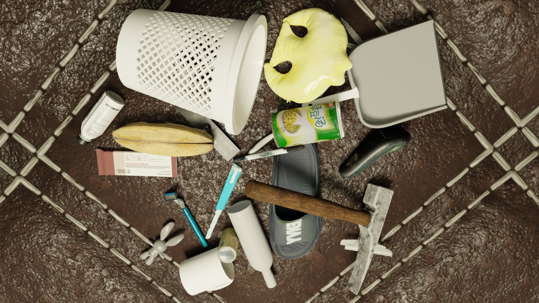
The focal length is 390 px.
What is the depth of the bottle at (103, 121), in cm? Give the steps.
Opposite edges: (117, 94), (80, 143)
Physical span ≈ 11.8 cm
Span in the image = √((117 − 80)² + (143 − 94)²) = 61 px
Distance = focal length × physical span / span in the image = 390 × 11.8 / 61 = 75.4 cm
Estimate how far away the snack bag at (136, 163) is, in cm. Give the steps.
Opposite edges: (97, 161), (177, 164)
Physical span ≈ 15.9 cm
Span in the image = √((177 − 97)² + (164 − 161)²) = 80 px
Distance = focal length × physical span / span in the image = 390 × 15.9 / 80 = 77.5 cm
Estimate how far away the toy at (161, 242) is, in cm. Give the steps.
Opposite edges: (145, 263), (183, 233)
Physical span ≈ 10.2 cm
Span in the image = √((183 − 145)² + (263 − 233)²) = 48 px
Distance = focal length × physical span / span in the image = 390 × 10.2 / 48 = 82.9 cm
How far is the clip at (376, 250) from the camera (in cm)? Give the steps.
Opposite edges: (340, 242), (391, 251)
Physical span ≈ 10.9 cm
Span in the image = √((391 − 340)² + (251 − 242)²) = 52 px
Distance = focal length × physical span / span in the image = 390 × 10.9 / 52 = 81.8 cm
